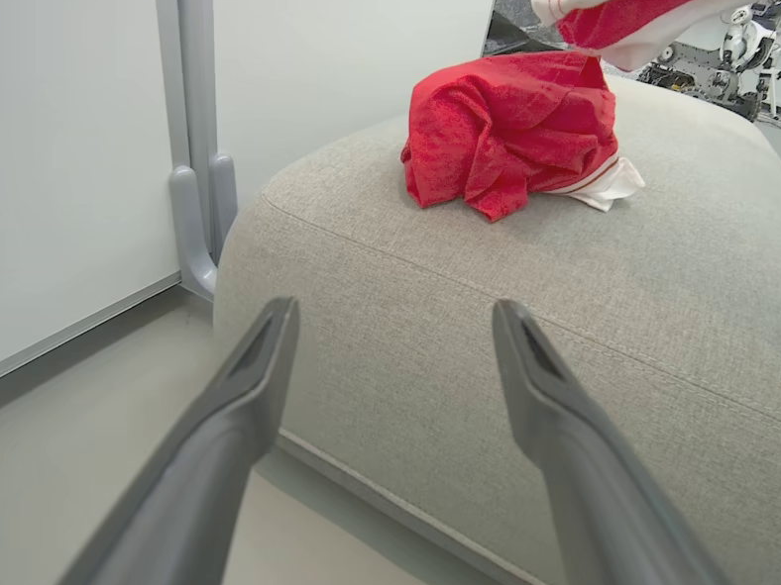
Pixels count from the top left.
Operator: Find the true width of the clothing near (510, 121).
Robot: about 15.8cm
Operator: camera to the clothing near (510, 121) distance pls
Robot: about 35.6cm
